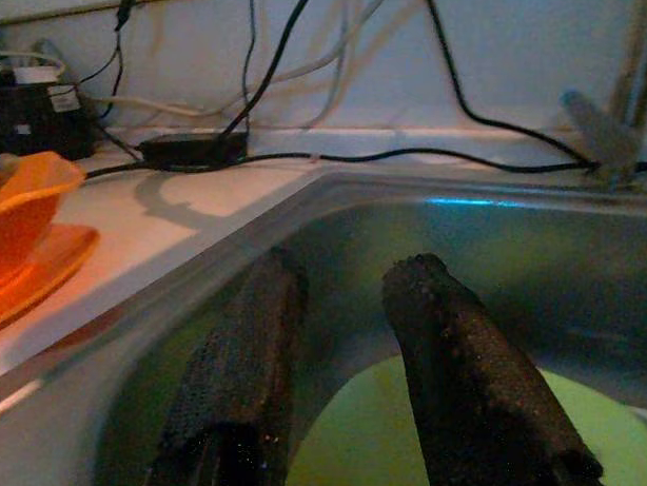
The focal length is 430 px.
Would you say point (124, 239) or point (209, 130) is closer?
point (124, 239)

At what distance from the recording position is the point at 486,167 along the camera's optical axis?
1.405 ft

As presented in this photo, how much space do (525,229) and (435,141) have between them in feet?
0.462

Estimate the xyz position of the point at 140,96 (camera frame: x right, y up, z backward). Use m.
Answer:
(-0.262, 0.210, -0.596)

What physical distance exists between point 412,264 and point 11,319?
0.238m

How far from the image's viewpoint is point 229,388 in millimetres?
61

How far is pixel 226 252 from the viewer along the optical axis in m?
0.301

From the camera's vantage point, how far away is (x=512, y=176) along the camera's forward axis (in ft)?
1.342

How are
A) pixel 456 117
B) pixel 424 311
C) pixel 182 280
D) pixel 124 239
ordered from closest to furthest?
pixel 424 311 < pixel 182 280 < pixel 124 239 < pixel 456 117

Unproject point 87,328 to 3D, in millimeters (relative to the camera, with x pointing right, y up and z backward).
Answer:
(-123, -45, -218)

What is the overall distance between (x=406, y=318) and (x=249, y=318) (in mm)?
35

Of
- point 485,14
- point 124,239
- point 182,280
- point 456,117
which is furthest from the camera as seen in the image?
point 456,117

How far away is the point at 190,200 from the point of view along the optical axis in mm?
416

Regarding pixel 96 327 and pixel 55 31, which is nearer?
pixel 96 327

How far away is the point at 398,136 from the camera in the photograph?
467mm

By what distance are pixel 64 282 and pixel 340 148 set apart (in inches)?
12.82

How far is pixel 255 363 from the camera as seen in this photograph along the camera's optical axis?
6.4 cm

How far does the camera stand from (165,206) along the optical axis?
0.406 m

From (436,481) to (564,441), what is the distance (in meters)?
0.024

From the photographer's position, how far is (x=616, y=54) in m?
0.346

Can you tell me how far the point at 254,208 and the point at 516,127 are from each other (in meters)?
0.257

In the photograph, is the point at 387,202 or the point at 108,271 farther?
the point at 387,202

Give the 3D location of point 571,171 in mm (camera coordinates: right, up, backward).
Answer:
(232, 67, -393)
